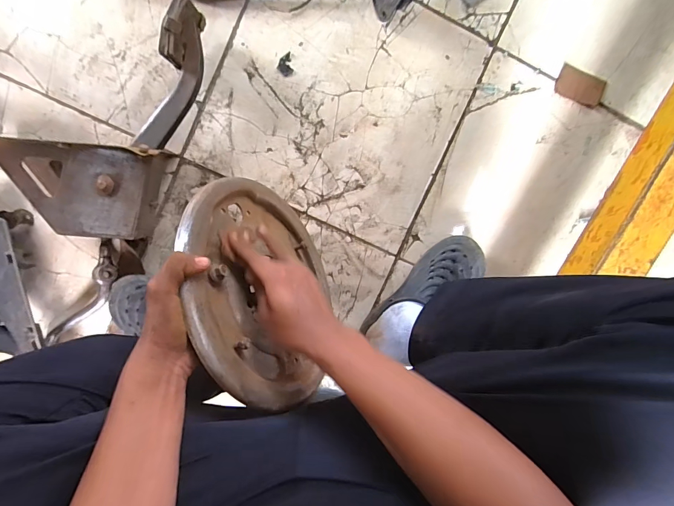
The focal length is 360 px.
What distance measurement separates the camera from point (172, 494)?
32.2cm

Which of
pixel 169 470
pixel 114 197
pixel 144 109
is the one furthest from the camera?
pixel 144 109

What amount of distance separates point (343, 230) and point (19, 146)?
0.485 m

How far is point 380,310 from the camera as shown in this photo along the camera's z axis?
0.609m

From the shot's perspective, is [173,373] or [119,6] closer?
[173,373]

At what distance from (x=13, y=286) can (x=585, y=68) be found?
98.2cm

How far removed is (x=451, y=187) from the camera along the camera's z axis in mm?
638

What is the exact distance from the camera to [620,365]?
28.5cm

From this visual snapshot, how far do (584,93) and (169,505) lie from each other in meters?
0.812

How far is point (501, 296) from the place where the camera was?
0.429m

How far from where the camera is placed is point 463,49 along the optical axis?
60.3cm

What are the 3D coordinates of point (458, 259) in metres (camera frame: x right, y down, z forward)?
(0.203, 0.011, 0.600)

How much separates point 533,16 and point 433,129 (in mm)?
242

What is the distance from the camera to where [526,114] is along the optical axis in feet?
2.042

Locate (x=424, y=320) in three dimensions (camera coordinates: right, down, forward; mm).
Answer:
(125, 97, 517)

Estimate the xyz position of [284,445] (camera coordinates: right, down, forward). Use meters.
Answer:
(-0.056, 0.206, 0.385)

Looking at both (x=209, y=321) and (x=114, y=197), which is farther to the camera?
(x=114, y=197)

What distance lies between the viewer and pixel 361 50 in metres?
0.592

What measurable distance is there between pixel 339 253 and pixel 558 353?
383 millimetres

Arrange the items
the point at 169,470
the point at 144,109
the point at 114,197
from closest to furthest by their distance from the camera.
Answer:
the point at 169,470 → the point at 114,197 → the point at 144,109

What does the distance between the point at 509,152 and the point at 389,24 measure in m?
0.295

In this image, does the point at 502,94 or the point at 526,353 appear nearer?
the point at 526,353

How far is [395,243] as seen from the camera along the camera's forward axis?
0.642 metres
